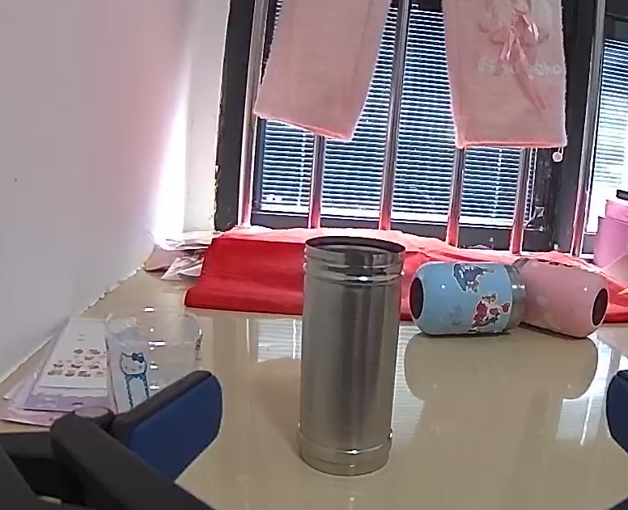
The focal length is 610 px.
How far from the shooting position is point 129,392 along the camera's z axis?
35.4 centimetres

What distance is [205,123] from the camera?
119.8cm

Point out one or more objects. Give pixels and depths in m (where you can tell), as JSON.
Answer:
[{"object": "tall steel cup", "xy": [350, 355], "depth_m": 0.373}, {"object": "clear cup", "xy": [154, 356]}, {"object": "pink cup", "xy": [562, 298], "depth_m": 0.663}, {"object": "beige countertop", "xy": [500, 415], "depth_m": 0.475}, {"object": "red cloth", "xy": [257, 278], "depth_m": 0.838}, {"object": "blue cartoon-printed cup", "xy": [465, 298], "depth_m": 0.647}]

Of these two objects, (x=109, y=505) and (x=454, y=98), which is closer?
(x=109, y=505)

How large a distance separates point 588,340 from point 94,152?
2.091ft

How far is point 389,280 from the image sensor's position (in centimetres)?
37.1

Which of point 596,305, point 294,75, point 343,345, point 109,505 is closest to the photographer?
point 109,505

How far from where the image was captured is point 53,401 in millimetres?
450

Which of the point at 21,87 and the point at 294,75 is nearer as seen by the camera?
the point at 21,87

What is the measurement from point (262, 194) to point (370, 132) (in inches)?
10.01

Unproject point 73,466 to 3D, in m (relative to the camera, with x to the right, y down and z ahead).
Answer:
(-0.039, 0.033, 0.085)

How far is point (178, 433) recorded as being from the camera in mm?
123

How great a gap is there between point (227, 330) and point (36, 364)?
0.23m

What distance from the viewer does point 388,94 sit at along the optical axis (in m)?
1.12

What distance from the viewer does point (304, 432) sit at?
39.8cm

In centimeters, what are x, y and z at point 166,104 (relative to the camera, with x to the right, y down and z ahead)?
(-26.3, -25.6, 101.2)

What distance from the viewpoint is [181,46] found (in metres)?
1.05

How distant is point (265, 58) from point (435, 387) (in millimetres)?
777
